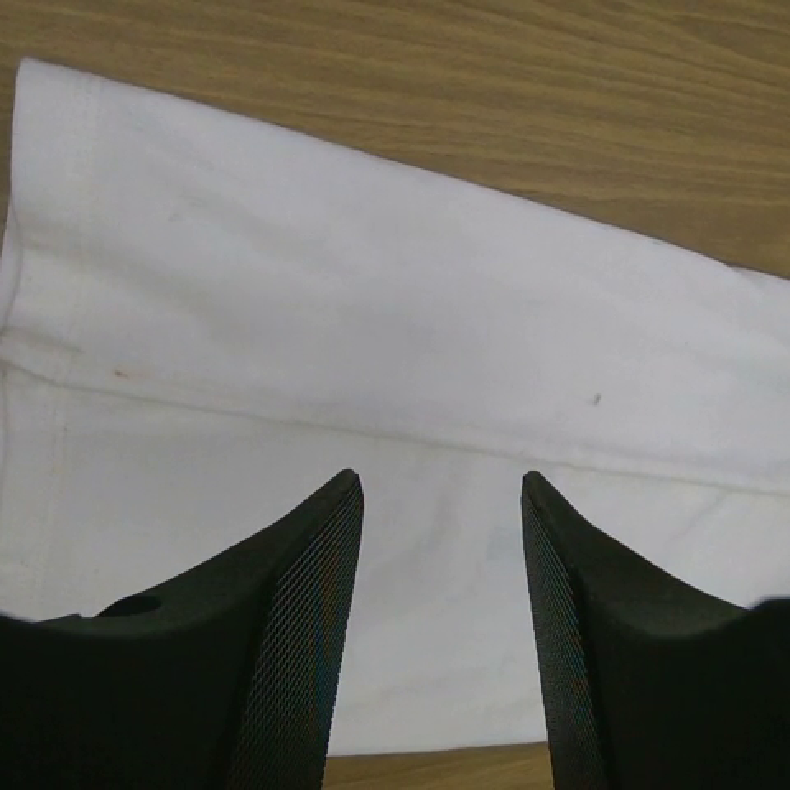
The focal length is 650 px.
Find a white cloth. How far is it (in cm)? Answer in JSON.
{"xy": [250, 308], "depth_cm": 23.8}
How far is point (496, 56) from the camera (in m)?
0.262
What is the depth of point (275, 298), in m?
0.240
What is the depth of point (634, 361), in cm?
29.4
